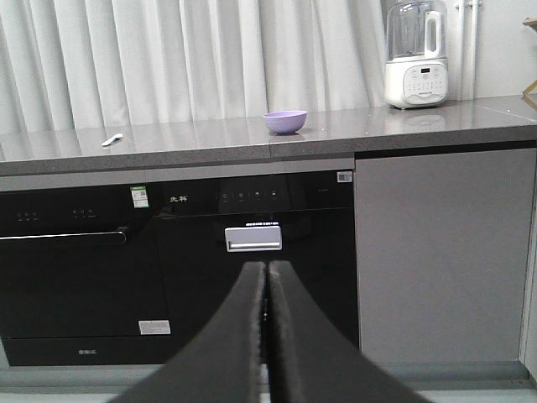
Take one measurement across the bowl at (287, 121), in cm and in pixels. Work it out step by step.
True size ≈ 11.5 cm
Edge pixels: (265, 123), (305, 121)
Size in the image = sqrt((305 - 265)^2 + (123 - 121)^2) = 40 px
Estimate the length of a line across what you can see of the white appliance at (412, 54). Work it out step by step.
True size ≈ 21.6 cm
Edge pixels: (388, 54), (445, 54)
Size in the image = 445 - 388 = 57 px
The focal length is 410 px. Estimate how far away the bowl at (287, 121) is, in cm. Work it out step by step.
Distance = focal length * true size / size in the image = 410 * 11.5 / 40 = 117.9 cm
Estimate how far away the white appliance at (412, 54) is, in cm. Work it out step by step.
Distance = focal length * true size / size in the image = 410 * 21.6 / 57 = 155.4 cm
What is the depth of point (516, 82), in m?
1.603
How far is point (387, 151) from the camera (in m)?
1.105
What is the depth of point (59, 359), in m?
1.386
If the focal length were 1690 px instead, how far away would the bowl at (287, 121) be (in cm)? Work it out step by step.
Distance = focal length * true size / size in the image = 1690 * 11.5 / 40 = 485.9 cm
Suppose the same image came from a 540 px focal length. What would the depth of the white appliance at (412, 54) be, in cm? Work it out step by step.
Distance = focal length * true size / size in the image = 540 * 21.6 / 57 = 204.6 cm
